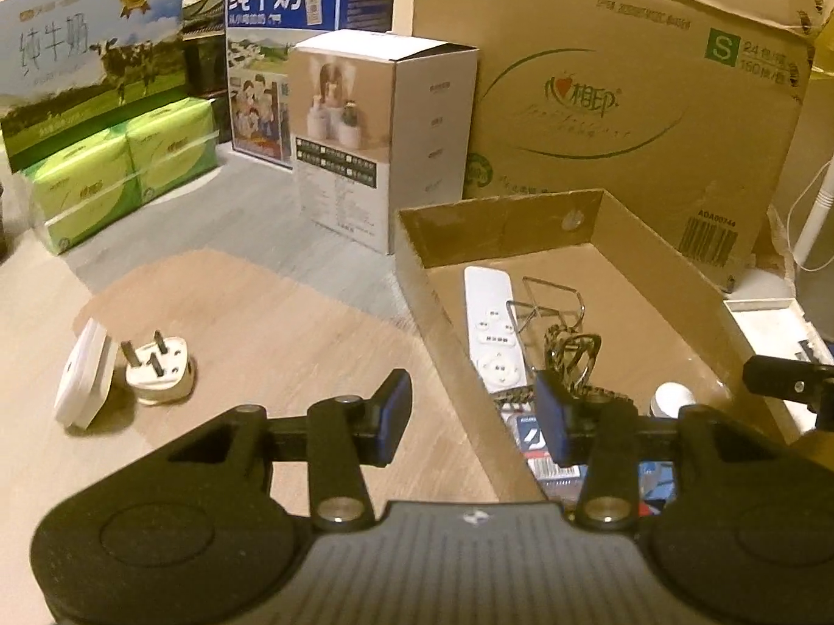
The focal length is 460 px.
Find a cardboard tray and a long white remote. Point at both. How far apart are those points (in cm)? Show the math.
Cardboard tray: at (439, 322), depth ≈ 27.7 cm
Long white remote: at (492, 333), depth ≈ 32.1 cm
Difference across the image ≈ 3.6 cm
Depth difference = 32.1 - 27.7 = 4.4 cm
Distance = √(difference across the image² + depth difference²) = √(3.6² + 4.4²) = 5.7 cm
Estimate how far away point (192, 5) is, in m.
1.04
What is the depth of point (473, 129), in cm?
46.3
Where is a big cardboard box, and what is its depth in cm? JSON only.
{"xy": [622, 83], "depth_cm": 37.1}
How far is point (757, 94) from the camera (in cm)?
31.9
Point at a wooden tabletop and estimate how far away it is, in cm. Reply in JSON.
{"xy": [255, 322], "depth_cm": 32.3}
